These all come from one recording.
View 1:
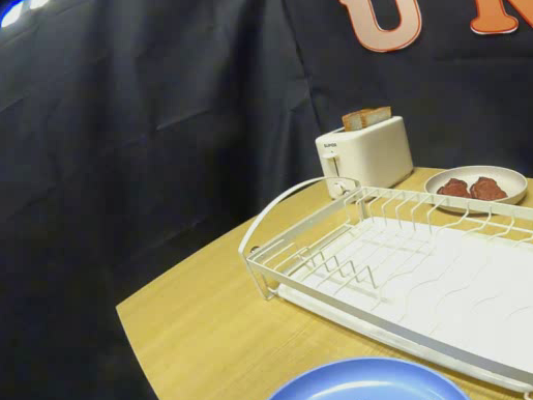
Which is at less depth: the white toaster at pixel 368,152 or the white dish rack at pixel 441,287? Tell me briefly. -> Looks like the white dish rack.
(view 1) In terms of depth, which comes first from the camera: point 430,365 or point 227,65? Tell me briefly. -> Going with point 430,365.
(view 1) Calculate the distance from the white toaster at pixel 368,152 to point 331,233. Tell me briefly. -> I'd say 0.20 meters.
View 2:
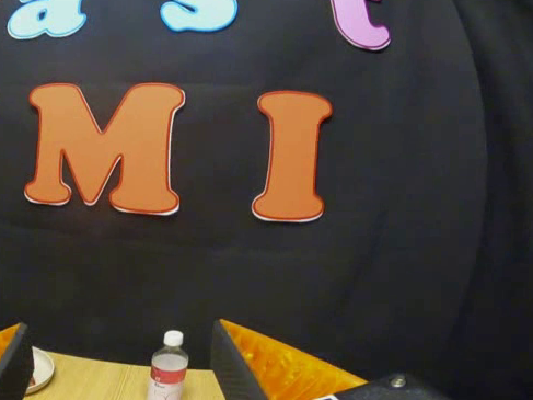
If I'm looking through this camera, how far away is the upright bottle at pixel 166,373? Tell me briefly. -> It's roughly 0.46 meters from the lens.
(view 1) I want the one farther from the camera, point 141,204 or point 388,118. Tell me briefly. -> That would be point 141,204.
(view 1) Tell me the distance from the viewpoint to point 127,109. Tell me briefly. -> Somewhere near 0.88 meters.
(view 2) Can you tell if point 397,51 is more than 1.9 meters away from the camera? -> no
